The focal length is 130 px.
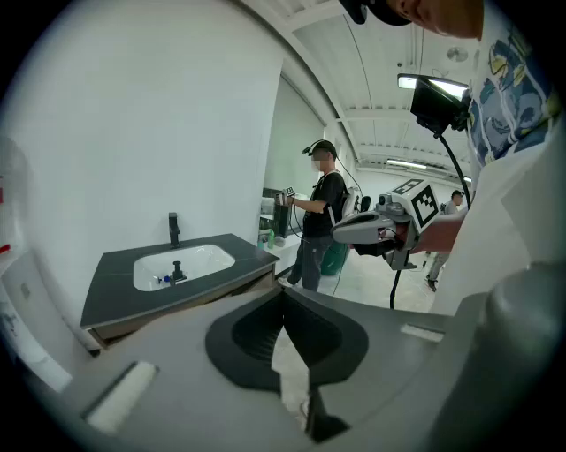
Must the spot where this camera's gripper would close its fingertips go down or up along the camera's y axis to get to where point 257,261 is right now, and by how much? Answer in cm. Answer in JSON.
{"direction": "down", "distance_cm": 12.2}

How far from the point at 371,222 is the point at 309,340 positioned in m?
0.20

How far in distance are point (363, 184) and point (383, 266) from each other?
241.2 cm

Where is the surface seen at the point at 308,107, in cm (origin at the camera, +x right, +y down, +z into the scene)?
(34.1, -163.3, 148.0)

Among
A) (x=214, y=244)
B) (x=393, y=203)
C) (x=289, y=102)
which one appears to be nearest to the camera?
(x=393, y=203)

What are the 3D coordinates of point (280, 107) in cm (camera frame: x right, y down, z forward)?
(-3.0, -127.7, 117.0)

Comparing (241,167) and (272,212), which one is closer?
(241,167)

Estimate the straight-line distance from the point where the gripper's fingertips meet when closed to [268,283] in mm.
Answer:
582

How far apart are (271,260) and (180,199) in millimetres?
597

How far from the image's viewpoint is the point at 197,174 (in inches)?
26.07

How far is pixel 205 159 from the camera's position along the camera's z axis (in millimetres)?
670

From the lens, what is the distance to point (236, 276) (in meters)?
0.49

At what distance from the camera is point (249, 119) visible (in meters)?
0.79

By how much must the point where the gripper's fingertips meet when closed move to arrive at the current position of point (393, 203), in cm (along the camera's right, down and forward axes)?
(18.1, -9.0, 8.0)

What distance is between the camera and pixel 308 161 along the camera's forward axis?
5.885ft

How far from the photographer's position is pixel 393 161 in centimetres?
257.2

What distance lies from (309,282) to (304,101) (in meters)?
2.23

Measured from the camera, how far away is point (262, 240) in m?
1.43

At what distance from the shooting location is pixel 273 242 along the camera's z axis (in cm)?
150.7

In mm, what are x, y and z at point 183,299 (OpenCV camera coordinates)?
(-317, 239, 333)

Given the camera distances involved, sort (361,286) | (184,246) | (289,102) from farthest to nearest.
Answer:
(361,286) > (289,102) > (184,246)

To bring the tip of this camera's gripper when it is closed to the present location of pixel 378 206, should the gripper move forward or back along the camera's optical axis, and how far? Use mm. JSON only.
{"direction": "forward", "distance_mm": 111}

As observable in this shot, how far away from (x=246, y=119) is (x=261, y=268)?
967 mm

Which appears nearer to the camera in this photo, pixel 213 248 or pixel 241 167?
pixel 213 248

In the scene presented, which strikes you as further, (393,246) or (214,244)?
(214,244)

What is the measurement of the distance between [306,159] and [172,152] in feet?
5.31

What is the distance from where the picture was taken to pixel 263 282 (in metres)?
0.60
